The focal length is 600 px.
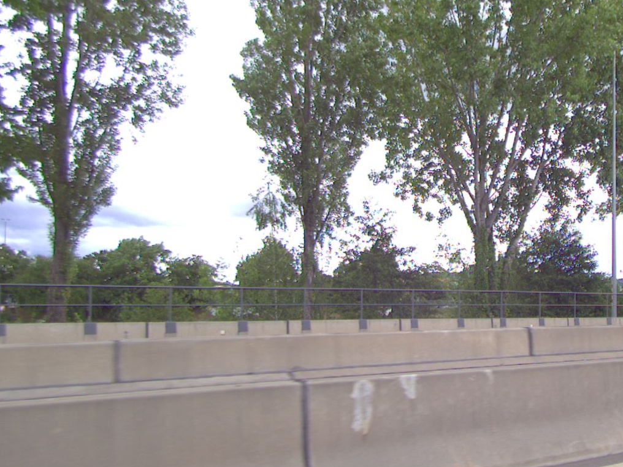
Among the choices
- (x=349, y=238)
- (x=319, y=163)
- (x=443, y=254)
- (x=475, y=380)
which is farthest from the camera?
(x=443, y=254)

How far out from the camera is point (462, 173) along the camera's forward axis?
25.2 meters

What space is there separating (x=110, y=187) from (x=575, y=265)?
25.0 meters

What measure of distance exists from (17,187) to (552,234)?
24930mm

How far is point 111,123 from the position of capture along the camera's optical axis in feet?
62.6

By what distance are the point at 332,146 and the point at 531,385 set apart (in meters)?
16.6

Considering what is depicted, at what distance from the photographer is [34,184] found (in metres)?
18.2

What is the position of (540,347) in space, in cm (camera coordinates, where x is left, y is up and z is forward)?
(-217, -104, 542)

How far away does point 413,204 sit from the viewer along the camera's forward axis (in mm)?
30747

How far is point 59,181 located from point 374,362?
15.3 meters

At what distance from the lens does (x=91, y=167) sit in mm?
18911

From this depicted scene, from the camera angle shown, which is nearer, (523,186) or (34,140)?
(34,140)

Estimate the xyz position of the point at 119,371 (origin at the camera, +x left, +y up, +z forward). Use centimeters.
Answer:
(119, -85, 408)

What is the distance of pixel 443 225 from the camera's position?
106 feet

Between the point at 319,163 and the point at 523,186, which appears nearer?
the point at 319,163

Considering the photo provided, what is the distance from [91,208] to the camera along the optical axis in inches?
749

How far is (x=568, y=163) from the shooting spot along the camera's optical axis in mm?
26951

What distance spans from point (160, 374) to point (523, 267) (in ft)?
103

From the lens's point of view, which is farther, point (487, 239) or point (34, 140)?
point (487, 239)

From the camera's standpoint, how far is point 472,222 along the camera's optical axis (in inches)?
987

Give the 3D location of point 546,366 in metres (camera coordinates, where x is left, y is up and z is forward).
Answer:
(-2.08, -1.13, 5.04)

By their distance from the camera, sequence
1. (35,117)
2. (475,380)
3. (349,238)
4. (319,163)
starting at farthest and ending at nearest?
(349,238), (319,163), (35,117), (475,380)

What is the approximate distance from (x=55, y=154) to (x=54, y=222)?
71.6 inches
